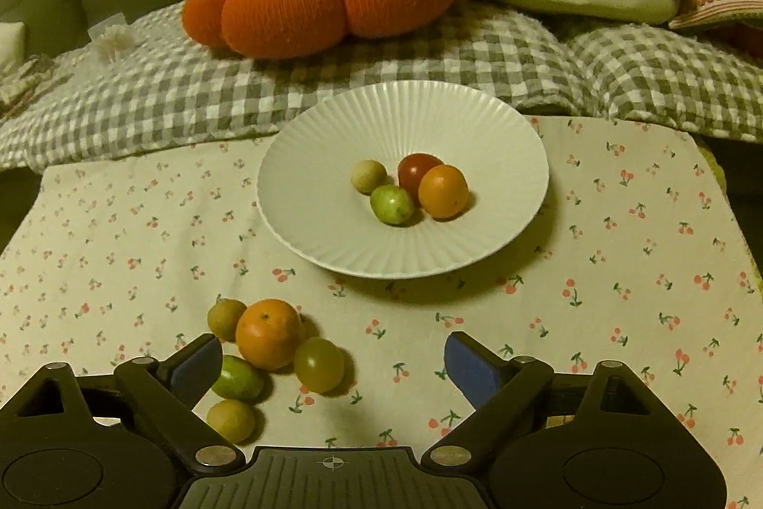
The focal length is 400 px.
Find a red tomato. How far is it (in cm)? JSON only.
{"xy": [415, 165], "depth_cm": 28.4}
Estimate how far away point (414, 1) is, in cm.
32.2
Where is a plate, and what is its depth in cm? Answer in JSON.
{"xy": [311, 206], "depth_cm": 29.5}
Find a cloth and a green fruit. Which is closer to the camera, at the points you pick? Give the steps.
Cloth: pixel (630, 267), depth ≈ 22.3 cm
Green fruit: pixel (391, 204), depth ≈ 27.3 cm
Compare the depths: 22.3 < 27.3
Answer: cloth
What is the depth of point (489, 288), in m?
0.245
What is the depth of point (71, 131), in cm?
46.7
